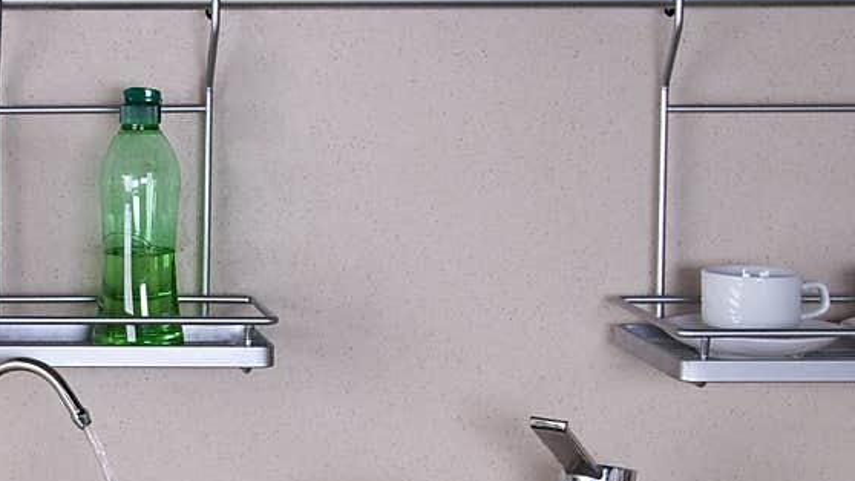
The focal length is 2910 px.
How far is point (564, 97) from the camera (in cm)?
234.9
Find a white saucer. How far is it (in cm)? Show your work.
Pixel: (753, 342)
Edges: (668, 320), (829, 345)
Apparent size = sqrt((829 - 668)^2 + (345 - 320)^2) = 163 px
True size: about 12.2 cm
Distance from the camera = focal length * true size / apparent size = 2910 * 12.2 / 163 = 217.8 cm
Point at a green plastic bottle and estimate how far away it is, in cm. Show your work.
Pixel: (138, 225)
Edges: (138, 342), (141, 88)
Apparent size = sqrt((141 - 138)^2 + (342 - 88)^2) = 254 px
True size: about 20.2 cm
Distance from the camera = focal length * true size / apparent size = 2910 * 20.2 / 254 = 231.4 cm
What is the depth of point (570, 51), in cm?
234.5
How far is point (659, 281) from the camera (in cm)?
236.2
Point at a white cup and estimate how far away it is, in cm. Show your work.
Pixel: (757, 297)
Edges: (701, 294), (831, 301)
Apparent size = sqrt((831 - 701)^2 + (301 - 294)^2) = 130 px
True size: about 9.8 cm
Distance from the camera = focal length * true size / apparent size = 2910 * 9.8 / 130 = 219.4 cm
